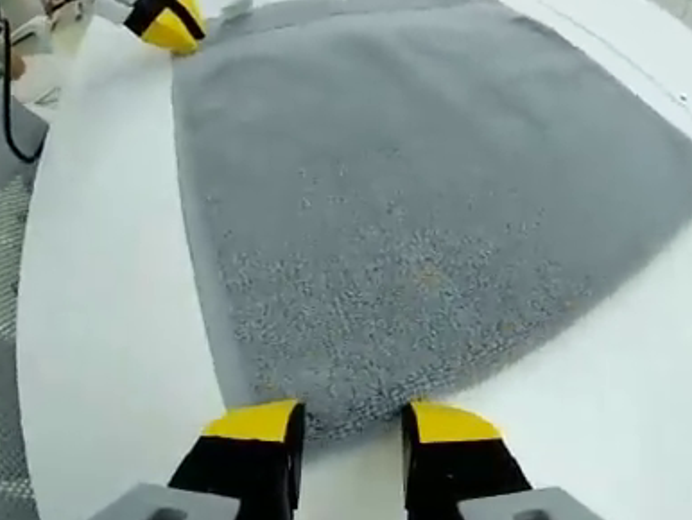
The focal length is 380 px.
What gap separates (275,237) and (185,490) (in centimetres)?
12.3

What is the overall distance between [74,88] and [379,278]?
32.8cm

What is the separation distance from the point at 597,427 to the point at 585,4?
618 mm

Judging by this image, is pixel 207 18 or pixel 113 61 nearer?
pixel 113 61

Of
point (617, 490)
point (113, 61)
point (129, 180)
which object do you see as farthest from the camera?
point (113, 61)

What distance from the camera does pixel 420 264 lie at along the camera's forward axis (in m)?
0.165

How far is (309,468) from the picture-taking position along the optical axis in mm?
121

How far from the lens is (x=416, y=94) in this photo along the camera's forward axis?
233 mm

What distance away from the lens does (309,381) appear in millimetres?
138

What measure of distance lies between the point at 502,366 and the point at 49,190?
0.906 ft

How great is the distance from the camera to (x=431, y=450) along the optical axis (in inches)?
3.42

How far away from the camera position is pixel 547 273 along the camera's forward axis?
16.2 centimetres

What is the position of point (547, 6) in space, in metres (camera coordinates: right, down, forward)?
(0.272, -0.332, 0.369)

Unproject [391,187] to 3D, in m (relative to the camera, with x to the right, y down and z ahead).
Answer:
(0.023, -0.037, 0.189)

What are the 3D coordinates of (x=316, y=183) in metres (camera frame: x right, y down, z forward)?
(-0.015, -0.039, 0.190)

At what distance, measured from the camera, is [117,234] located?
0.173 m

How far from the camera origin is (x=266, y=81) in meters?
0.242

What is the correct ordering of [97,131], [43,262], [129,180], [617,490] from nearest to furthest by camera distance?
[617,490] < [43,262] < [129,180] < [97,131]

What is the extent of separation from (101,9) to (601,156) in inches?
15.00

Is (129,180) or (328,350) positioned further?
(129,180)

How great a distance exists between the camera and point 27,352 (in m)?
0.135

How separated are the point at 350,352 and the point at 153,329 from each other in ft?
0.277

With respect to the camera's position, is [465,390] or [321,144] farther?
[321,144]
